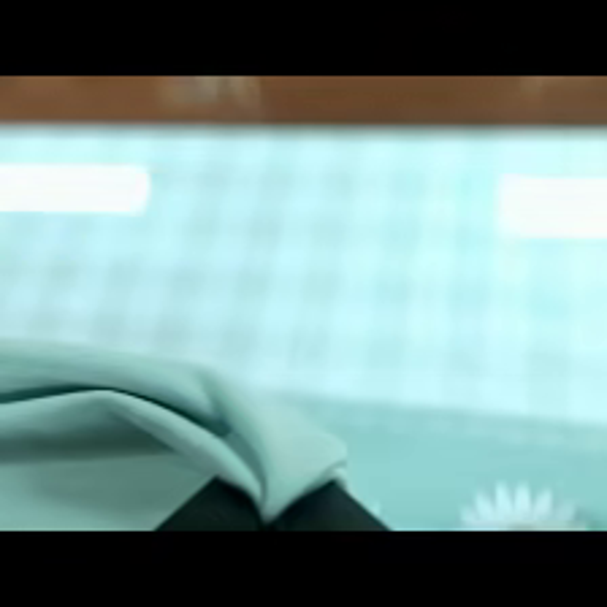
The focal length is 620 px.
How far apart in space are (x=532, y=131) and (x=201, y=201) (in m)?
0.38

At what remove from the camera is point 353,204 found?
0.71 metres

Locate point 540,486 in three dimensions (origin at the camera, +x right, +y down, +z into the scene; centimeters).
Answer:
(24.7, 13.2, 55.5)

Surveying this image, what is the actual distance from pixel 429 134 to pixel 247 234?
9.58 inches

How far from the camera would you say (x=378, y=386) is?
61.8cm

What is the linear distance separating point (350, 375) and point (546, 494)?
0.20 metres

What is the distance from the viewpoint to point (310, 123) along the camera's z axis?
0.76 m

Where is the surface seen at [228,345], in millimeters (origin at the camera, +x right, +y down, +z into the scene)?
(-37, 7, 663)

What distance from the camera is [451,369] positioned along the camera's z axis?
0.61m

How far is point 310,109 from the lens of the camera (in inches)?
30.09

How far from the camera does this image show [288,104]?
30.44 inches

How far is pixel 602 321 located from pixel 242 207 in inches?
15.69

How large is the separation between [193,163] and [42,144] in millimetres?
213

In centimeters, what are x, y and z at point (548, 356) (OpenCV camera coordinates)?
(27.5, 1.7, 60.0)

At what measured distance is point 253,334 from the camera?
0.66 metres

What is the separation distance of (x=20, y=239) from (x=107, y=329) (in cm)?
17.9

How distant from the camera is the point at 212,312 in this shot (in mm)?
680

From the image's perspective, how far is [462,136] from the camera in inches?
28.23
